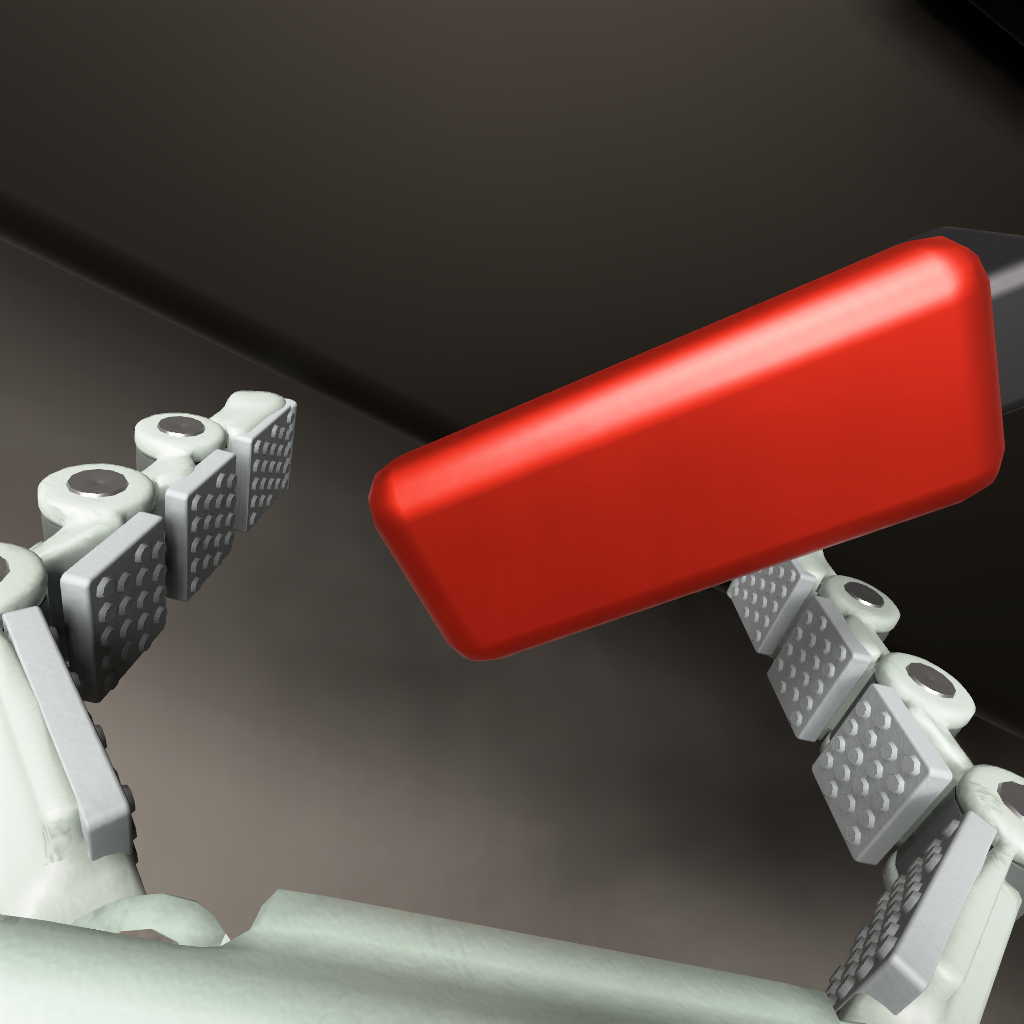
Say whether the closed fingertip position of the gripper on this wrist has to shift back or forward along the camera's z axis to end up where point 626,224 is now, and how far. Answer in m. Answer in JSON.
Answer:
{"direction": "back", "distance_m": 0.026}

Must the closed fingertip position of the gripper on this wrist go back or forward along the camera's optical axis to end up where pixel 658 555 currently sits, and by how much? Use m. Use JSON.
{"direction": "back", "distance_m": 0.064}

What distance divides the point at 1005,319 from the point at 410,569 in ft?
0.27

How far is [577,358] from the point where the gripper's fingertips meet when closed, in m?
0.04

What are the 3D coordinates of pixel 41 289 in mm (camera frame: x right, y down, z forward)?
(-467, -221, 632)

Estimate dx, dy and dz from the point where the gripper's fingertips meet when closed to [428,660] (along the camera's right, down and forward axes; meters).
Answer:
(-0.066, 0.112, 0.326)

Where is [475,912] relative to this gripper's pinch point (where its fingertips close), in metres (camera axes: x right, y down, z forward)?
(-0.022, 0.213, 0.187)

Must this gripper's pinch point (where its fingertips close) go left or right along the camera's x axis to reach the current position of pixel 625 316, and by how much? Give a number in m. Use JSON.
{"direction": "right", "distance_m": 0.020}

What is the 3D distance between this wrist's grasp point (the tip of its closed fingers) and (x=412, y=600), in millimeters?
391

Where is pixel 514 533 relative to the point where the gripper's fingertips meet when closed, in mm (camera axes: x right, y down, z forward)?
(-3, 4, -65)

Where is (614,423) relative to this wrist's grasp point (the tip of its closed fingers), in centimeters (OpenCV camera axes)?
(0.9, -1.0, -7.2)

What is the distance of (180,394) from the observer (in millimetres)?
602

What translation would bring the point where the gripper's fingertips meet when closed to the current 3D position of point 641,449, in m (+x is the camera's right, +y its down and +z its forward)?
(0.013, -0.007, -0.071)

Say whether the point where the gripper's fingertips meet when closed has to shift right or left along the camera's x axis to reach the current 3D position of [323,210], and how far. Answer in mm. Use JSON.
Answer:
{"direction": "left", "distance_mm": 40}

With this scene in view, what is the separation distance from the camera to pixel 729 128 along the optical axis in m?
0.12

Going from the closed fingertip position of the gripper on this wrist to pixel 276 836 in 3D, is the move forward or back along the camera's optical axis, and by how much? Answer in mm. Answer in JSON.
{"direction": "forward", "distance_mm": 168}

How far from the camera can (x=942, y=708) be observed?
0.10 metres

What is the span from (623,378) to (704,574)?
0.03 metres

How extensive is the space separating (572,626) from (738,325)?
0.05m

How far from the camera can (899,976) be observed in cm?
6.3
